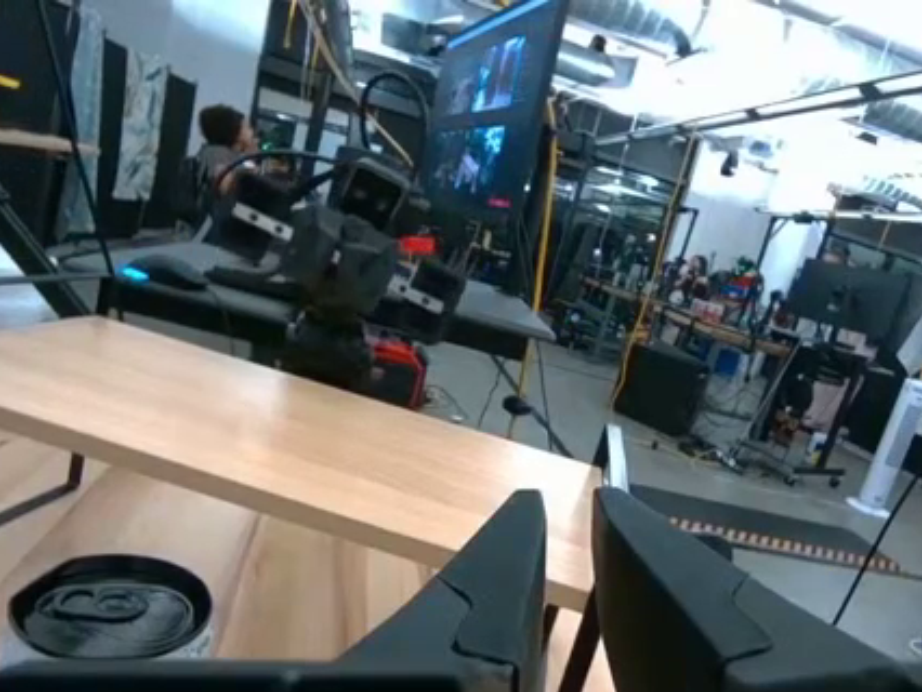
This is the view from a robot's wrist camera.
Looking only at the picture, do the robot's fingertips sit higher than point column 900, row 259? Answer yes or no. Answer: no
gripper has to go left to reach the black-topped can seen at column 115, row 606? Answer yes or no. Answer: yes
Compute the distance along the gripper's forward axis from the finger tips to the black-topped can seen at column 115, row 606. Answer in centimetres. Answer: 7.3
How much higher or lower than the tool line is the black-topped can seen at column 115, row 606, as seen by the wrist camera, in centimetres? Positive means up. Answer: -7.6
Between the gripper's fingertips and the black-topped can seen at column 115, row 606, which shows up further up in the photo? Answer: the gripper's fingertips
